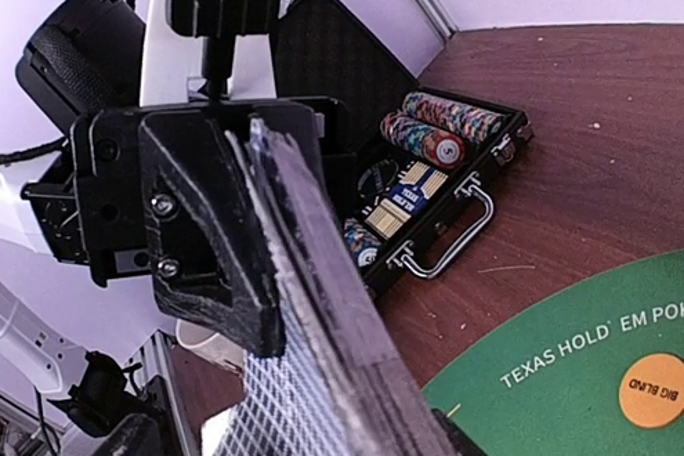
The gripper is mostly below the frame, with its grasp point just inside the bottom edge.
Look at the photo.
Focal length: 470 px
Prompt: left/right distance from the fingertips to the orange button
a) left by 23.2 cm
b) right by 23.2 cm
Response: b) right by 23.2 cm

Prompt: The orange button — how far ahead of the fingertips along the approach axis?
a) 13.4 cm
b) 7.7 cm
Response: b) 7.7 cm

